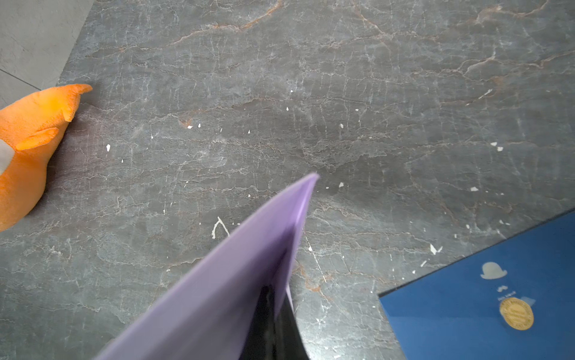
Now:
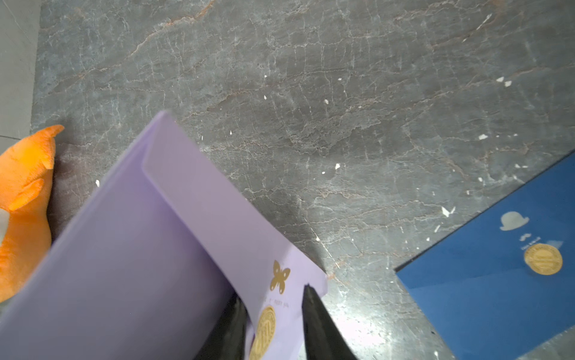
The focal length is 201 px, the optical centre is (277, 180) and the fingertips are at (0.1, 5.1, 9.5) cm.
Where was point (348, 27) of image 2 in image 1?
[371, 69]
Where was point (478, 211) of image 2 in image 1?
[463, 256]
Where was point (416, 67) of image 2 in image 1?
[424, 116]
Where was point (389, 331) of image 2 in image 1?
[363, 357]
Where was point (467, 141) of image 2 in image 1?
[460, 189]
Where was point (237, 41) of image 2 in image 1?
[272, 56]
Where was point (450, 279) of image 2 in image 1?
[429, 315]
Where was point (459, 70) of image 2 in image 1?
[460, 128]
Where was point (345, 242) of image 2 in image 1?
[336, 258]
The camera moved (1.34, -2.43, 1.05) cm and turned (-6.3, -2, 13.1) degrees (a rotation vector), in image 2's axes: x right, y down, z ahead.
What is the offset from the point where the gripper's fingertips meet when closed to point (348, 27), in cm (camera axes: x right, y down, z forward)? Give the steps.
Same point in image 1: (371, 69)
Lens distortion: small, but non-square pixels can throw off triangulation
Depth ≈ 22.4 cm
Right of the camera ≈ 8.0 cm
Down from the camera ≈ -15.9 cm
From the fingertips = (right, down, depth) - fingertips = (8.0, -15.9, 22.4) - (0.1, 5.1, 9.5) = (7.9, -21.0, 12.9) cm
Is that point where the fingertips would close? no
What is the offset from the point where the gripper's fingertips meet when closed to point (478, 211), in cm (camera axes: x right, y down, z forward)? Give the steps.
Same point in image 1: (463, 256)
Lens distortion: small, but non-square pixels can throw off triangulation
Depth ≈ 19.3 cm
Right of the camera ≈ 19.4 cm
Down from the camera ≈ 2.8 cm
From the fingertips = (right, down, depth) - fingertips = (19.4, 2.8, 19.3) - (0.1, 5.1, 9.5) = (19.3, -2.3, 9.8) cm
Is that point where the fingertips would close? no
